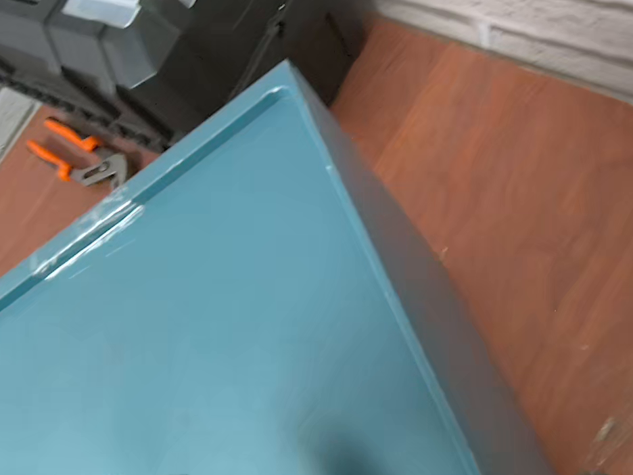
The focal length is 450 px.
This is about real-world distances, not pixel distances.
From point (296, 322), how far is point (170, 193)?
70mm

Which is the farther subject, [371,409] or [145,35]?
[145,35]

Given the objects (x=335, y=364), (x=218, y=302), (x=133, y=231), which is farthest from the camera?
(x=133, y=231)

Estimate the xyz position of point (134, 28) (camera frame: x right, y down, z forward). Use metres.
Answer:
(-0.107, -0.118, 0.301)

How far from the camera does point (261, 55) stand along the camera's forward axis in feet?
1.128

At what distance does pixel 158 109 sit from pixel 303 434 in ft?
0.857

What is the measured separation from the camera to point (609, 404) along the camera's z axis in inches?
10.12

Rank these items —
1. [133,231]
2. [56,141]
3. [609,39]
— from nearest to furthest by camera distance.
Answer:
[133,231]
[609,39]
[56,141]

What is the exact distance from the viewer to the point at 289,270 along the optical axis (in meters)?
0.135

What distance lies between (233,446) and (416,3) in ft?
1.309

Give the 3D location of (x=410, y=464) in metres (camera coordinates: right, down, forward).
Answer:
(0.022, 0.049, 0.102)

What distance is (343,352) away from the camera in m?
0.119

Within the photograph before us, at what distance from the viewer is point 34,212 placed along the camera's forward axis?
2.023 ft

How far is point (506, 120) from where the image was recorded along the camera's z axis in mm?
354

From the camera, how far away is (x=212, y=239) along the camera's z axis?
153 millimetres

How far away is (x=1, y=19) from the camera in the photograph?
40.1 centimetres

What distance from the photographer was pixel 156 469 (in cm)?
13.6

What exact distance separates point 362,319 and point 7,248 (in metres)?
0.635

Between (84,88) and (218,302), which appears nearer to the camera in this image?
(218,302)

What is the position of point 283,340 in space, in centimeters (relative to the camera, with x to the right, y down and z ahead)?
(-0.8, 2.7, 12.9)

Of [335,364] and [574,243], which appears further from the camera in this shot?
[574,243]

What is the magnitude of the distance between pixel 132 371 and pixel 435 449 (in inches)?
3.86

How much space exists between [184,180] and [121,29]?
187 mm
